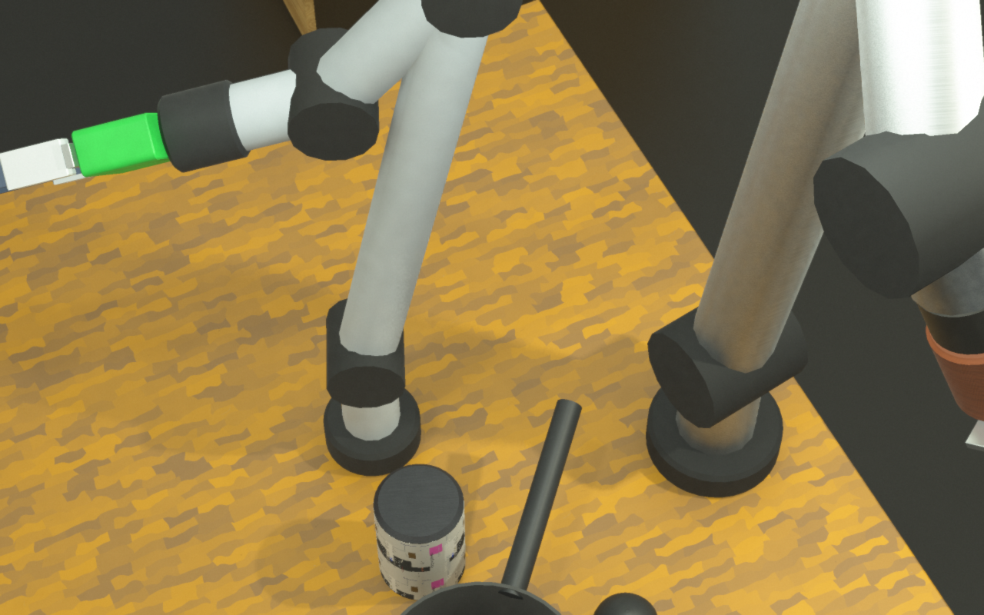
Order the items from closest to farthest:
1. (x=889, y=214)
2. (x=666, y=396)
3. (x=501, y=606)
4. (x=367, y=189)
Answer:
(x=889, y=214)
(x=501, y=606)
(x=666, y=396)
(x=367, y=189)

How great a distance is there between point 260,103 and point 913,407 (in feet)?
5.040

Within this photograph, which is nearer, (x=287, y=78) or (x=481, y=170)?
(x=287, y=78)

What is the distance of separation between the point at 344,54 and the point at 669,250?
0.603 m

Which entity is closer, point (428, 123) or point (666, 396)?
point (428, 123)

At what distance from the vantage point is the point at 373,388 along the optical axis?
5.525 feet

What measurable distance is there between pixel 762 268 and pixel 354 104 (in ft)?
1.074

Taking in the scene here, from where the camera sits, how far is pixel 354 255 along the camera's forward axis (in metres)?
1.929

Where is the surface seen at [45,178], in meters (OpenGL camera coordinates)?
(-0.313, 0.090, -1.426)

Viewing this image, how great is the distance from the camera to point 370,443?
1.771m

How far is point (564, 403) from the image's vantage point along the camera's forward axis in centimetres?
168.8

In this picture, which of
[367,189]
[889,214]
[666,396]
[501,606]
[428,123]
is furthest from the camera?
[367,189]

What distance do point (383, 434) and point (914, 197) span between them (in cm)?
75.4

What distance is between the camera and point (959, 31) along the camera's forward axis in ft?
3.725

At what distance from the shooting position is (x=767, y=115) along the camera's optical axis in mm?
1379

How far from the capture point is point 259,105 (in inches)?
56.91

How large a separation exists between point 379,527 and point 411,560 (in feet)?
0.129

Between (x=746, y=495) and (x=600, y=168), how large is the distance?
0.383 metres

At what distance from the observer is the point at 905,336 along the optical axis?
2.830m

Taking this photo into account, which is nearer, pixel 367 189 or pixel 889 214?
pixel 889 214

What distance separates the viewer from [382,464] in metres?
1.774

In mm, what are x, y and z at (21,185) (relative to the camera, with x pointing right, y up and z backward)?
(-331, 86, -1429)

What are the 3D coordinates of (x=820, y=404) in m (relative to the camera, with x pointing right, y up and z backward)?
(0.447, -0.132, -2.766)
